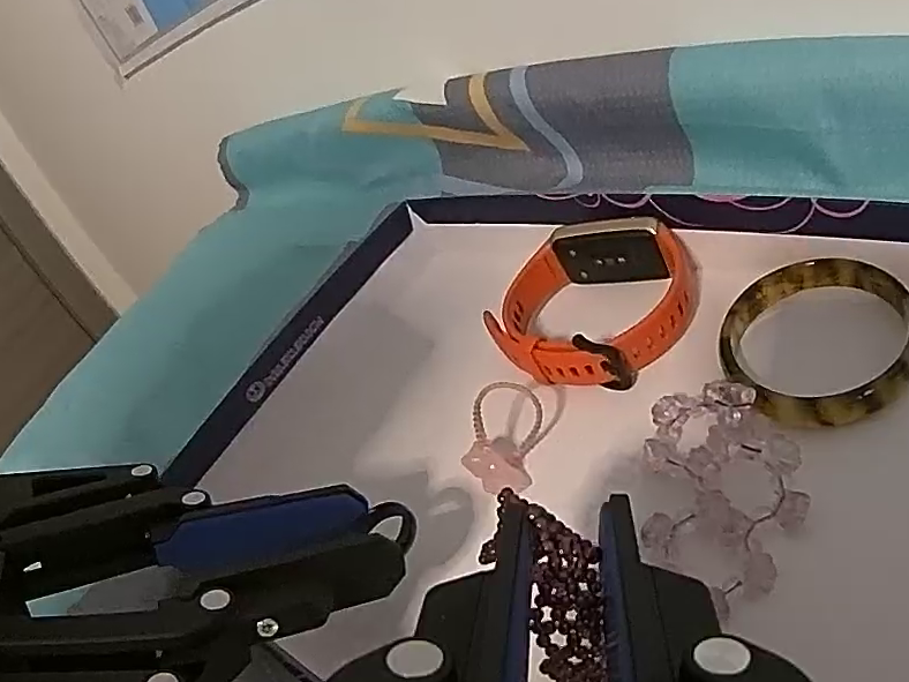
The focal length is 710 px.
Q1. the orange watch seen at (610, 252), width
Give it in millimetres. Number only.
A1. 68

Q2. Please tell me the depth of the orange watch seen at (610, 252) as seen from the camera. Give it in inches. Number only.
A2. 9.8

